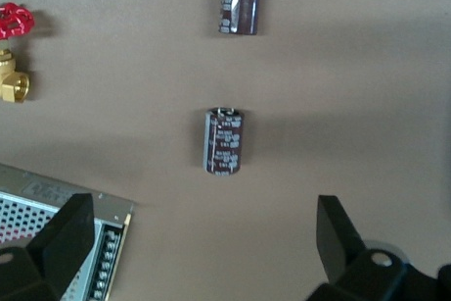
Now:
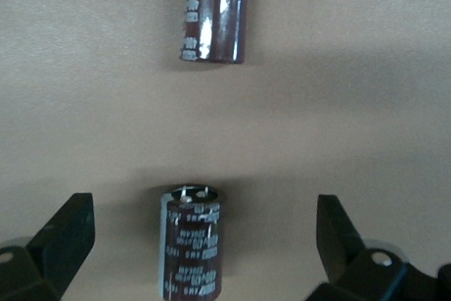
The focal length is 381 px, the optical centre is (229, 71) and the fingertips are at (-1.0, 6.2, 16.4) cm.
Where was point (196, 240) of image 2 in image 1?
[227, 136]
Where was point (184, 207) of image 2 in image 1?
[220, 118]
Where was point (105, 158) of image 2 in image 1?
[169, 91]
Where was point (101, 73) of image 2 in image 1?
[168, 38]
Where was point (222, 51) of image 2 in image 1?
[244, 28]
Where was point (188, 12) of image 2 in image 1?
[224, 3]
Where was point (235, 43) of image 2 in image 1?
[252, 23]
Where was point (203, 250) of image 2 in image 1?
[231, 142]
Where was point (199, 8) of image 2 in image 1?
[231, 2]
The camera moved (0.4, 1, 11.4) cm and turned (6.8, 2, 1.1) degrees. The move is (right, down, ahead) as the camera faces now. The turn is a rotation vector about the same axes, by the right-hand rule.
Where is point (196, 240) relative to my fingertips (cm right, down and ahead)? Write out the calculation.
Match in image 1: (227, 136)
Lens distortion: small
Without the rotation = (227, 136) rotated by (-6.8, -2, -1.1) degrees = (215, 184)
Shift in y = 184 - 240 = -56 px
Pixels from centre = 184 - 71 = 113 px
Depth = (focal length · move down - pixels from centre · move ahead) / shift = (381 · 1 - 113 · 11.4) / (-56) = (381 - 1288.2) / (-56) = -907.2 / (-56) = 16.2 cm
Right of the camera = (x - centre x) · depth / focal length = (196 - 229) · 16.2 / 381 = -1.4 cm
Down from the camera = (y - centre y) · depth / focal length = (240 - 71) · 16.2 / 381 = 7.2 cm
Offset = (right, down, depth) - fingertips = (-1.4, 7.2, 16.2) - (-1.0, 6.2, 16.4) = (-0.4, 1.0, -0.2) cm
Between the fingers? yes
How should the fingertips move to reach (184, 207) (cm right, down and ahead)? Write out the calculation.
Match in image 1: (220, 118)
Lens distortion: small
Without the rotation = (220, 118) rotated by (-6.8, -2, -1.1) degrees = (208, 165)
Shift in y = 165 - 207 = -42 px
Pixels from centre = 165 - 71 = 94 px
Depth = (focal length · move down - pixels from centre · move ahead) / shift = (381 · 1 - 94 · 11.4) / (-42) = (381 - 1071.6) / (-42) = -690.6 / (-42) = 16.4 cm
Right of the camera = (x - centre x) · depth / focal length = (184 - 229) · 16.4 / 381 = -1.9 cm
Down from the camera = (y - centre y) · depth / focal length = (207 - 71) · 16.4 / 381 = 5.9 cm
Offset = (right, down, depth) - fingertips = (-1.9, 5.9, 16.4) - (-1.0, 6.2, 16.4) = (-0.9, -0.3, 0.0) cm
Between the fingers? yes
